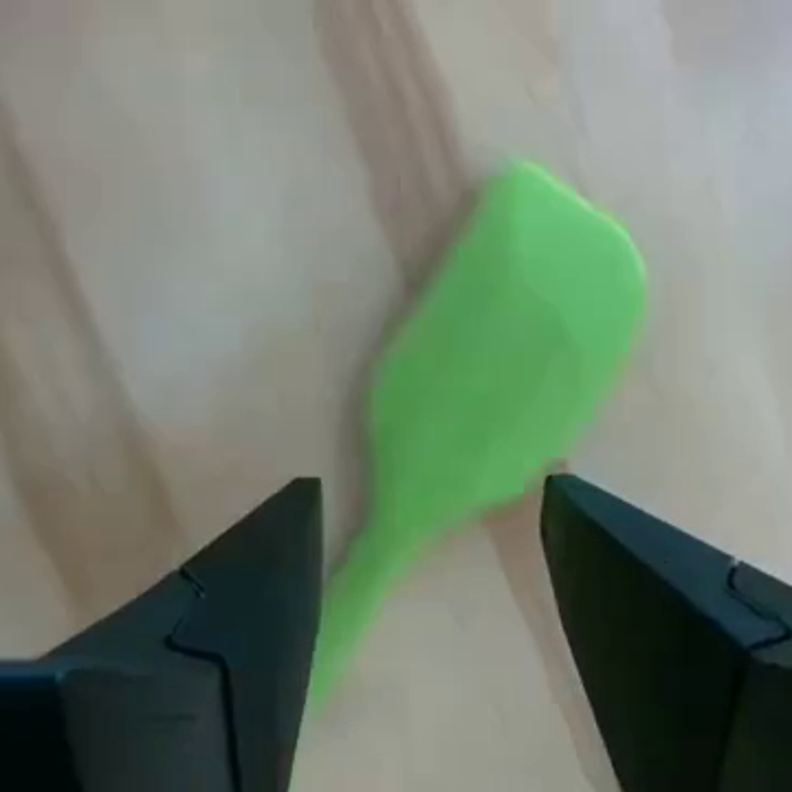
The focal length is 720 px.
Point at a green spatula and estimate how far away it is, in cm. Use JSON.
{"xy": [502, 361], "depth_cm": 13.6}
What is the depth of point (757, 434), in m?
0.143
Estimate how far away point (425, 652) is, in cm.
14.1
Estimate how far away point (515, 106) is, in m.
0.135
